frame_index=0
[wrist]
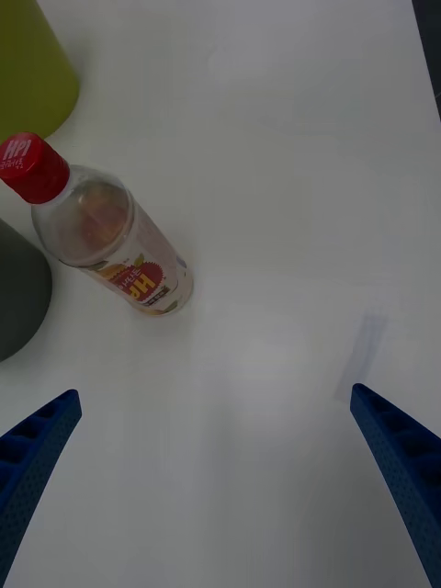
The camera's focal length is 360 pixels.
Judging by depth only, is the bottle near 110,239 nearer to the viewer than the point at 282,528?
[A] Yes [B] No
[A]
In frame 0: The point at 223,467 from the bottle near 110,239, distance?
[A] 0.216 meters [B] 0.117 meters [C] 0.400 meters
[A]
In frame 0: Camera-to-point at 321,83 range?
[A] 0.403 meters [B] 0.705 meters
[A]
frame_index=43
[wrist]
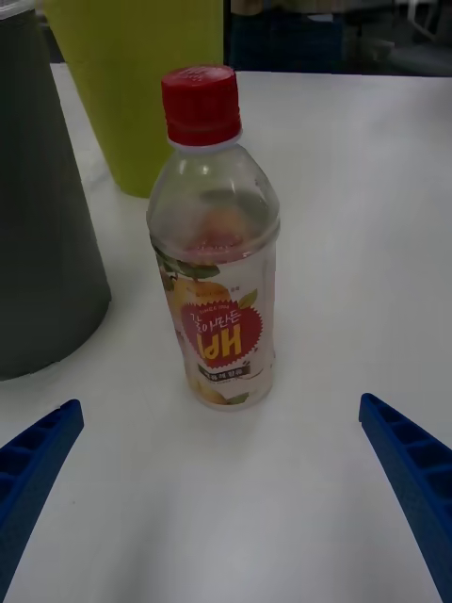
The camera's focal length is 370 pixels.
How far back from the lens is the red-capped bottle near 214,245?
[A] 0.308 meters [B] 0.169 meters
[B]
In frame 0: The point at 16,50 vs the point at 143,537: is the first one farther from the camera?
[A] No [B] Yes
[B]
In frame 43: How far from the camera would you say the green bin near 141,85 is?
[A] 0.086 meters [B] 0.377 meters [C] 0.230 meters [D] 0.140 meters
[B]
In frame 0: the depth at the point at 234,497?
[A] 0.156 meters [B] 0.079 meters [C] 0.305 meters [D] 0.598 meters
[C]
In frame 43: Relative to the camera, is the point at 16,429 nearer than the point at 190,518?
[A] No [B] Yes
[A]
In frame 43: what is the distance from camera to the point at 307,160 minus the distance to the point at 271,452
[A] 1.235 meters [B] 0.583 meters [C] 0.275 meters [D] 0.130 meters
[C]
